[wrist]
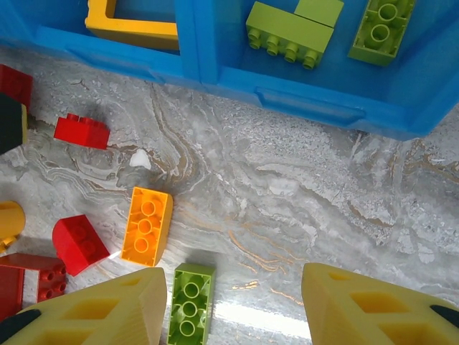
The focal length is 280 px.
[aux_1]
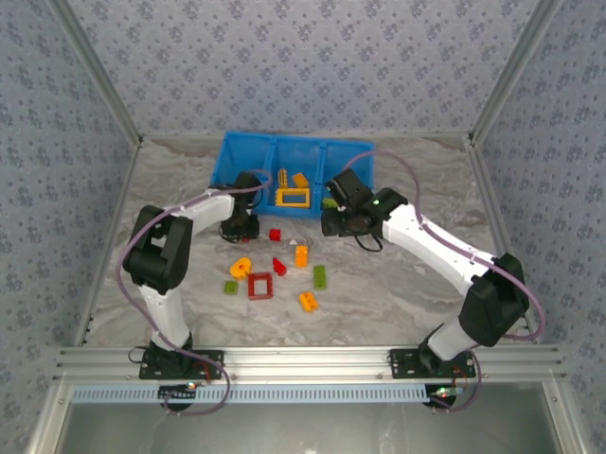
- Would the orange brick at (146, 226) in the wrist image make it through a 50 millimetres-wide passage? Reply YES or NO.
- YES.
